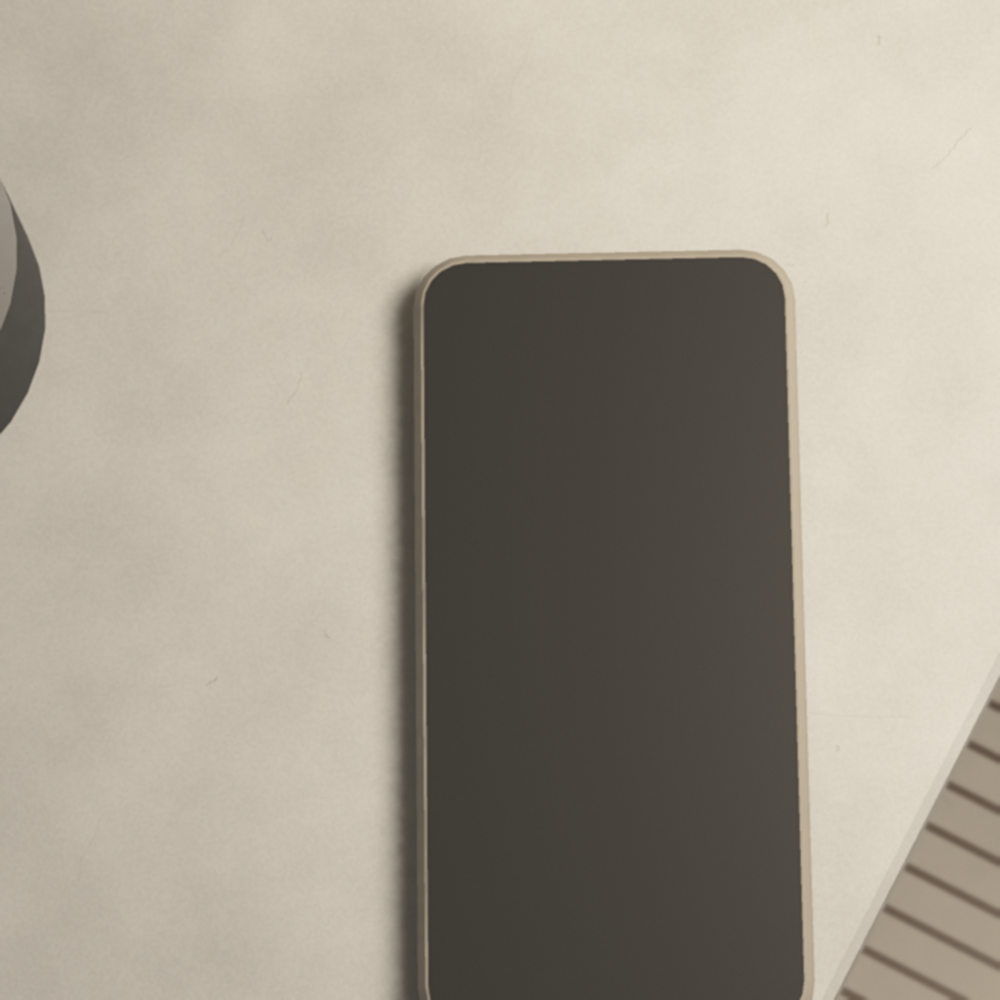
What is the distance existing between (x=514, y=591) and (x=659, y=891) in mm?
64

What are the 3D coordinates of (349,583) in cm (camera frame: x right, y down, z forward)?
(-2.9, 1.6, 83.7)

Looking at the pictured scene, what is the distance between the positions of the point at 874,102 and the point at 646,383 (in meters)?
0.076

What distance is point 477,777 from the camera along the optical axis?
819mm

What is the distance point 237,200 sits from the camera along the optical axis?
0.857m

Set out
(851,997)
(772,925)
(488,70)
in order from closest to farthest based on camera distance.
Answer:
1. (772,925)
2. (488,70)
3. (851,997)

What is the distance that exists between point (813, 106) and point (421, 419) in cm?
10.2

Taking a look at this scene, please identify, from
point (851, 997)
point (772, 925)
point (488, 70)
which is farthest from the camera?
point (851, 997)

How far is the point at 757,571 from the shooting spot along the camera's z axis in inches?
32.53

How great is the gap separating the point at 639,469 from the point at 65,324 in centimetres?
11.8

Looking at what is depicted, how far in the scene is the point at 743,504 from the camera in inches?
32.66

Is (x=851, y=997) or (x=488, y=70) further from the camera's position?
(x=851, y=997)

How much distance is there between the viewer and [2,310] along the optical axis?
80.7 centimetres

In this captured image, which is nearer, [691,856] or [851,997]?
[691,856]

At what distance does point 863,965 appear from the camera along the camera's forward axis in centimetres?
172.1

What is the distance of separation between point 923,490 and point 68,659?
16.9 centimetres

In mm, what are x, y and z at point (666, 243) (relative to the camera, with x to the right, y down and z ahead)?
(33, -51, 851)

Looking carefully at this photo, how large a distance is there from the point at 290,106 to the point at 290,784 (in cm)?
13.7

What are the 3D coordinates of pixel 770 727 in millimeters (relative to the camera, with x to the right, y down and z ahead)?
(51, 43, 819)

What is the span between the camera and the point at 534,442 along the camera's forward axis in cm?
83.4

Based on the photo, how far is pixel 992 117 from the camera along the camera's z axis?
2.806 ft

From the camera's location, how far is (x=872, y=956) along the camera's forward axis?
67.77 inches

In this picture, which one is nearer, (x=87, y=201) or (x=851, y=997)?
(x=87, y=201)
